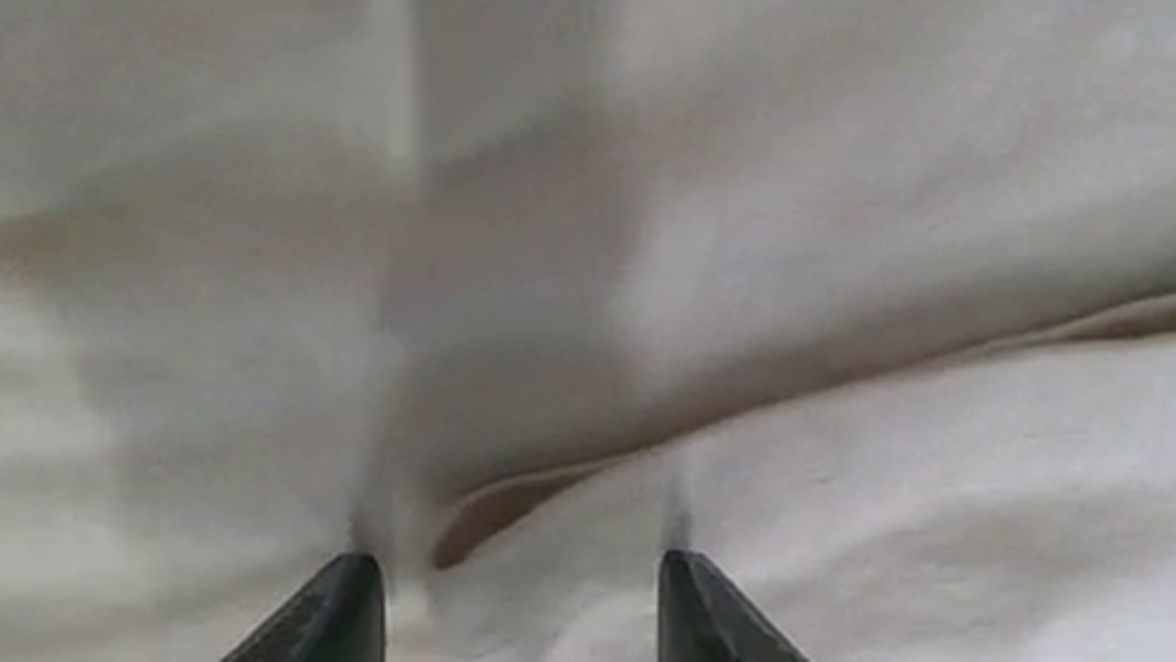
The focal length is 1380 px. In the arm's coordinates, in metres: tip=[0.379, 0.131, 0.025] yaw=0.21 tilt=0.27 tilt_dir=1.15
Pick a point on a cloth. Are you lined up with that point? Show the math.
Cloth: at (960, 68)
Spot straight below the gripper: (518, 579)
Error right in the picture: about 0.040 m
Error up in the picture: about 0.055 m
Picture right, in the arm's axes = (cos(yaw), sin(yaw)) = (cos(0.21), sin(0.21)) = (0.978, 0.208)
Picture up, in the arm's axes = (-sin(yaw), cos(yaw)) = (-0.208, 0.978)
Move = error right * picture right + error up * picture up = 0.040 * (0.978, 0.208) + 0.055 * (-0.208, 0.978) = (0.028, 0.062) m
New position = tip + move = (0.379, 0.131) + (0.028, 0.062) = (0.407, 0.193) m
Length of the move = sqrt(0.028^2 + 0.062^2) = 0.068 m
Lined up (within 0.02 m)? 0.068 >= 0.02, so no
